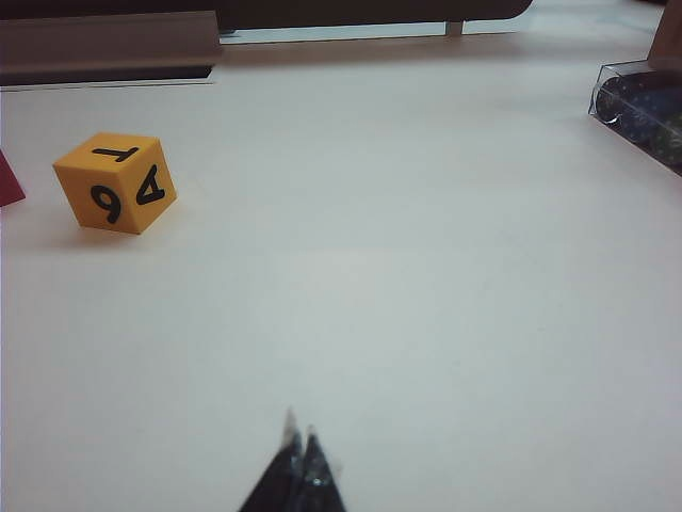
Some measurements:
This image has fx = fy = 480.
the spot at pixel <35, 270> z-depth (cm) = 32
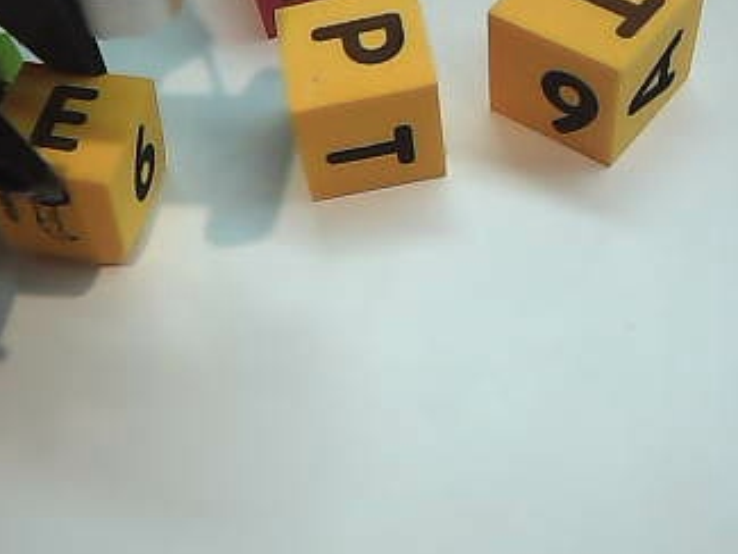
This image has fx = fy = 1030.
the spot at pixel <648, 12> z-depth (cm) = 34
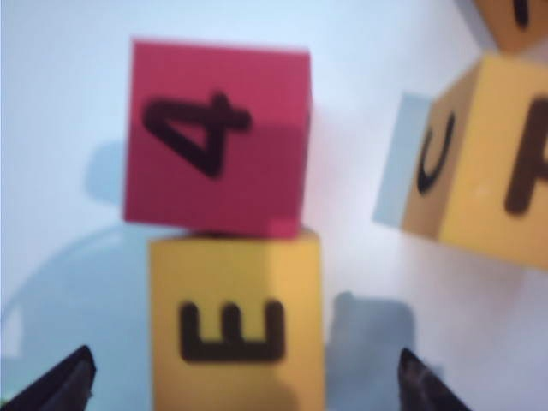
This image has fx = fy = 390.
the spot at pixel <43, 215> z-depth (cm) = 17
